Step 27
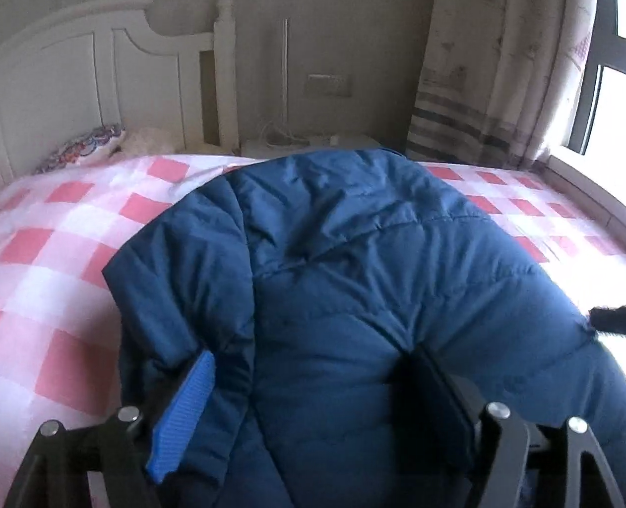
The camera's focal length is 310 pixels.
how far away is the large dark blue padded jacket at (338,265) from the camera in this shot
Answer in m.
Estimated at 0.160 meters.
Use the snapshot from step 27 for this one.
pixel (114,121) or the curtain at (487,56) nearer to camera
The curtain at (487,56), by the look of it.
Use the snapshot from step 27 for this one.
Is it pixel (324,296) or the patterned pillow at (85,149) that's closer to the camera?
Should be pixel (324,296).
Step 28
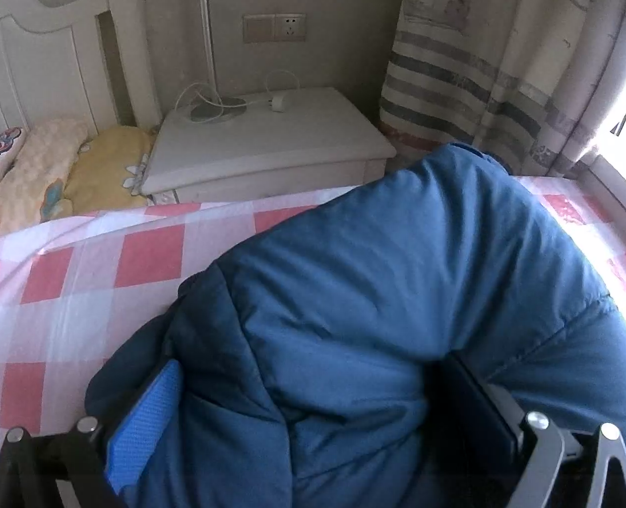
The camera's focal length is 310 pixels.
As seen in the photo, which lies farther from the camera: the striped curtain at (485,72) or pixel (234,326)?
It would be the striped curtain at (485,72).
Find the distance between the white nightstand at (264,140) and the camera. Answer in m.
I'd estimate 0.617 meters.
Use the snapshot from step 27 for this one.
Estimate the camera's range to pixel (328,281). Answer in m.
Its depth is about 0.153 meters.
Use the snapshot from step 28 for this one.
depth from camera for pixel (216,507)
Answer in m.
About 0.069 meters.
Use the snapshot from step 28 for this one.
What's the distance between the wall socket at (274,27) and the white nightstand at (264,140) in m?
About 0.388 meters, straight-line.
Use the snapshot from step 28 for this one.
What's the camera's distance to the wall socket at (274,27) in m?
Its depth is about 0.670 meters.
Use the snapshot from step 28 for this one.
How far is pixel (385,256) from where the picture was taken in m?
Looks like 0.109 meters.
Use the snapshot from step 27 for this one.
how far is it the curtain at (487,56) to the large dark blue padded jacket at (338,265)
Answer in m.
About 0.956 meters, straight-line.
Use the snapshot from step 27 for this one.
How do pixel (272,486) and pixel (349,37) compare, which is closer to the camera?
Pixel (272,486) is closest.
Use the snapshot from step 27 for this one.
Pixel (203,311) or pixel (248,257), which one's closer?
That would be pixel (203,311).
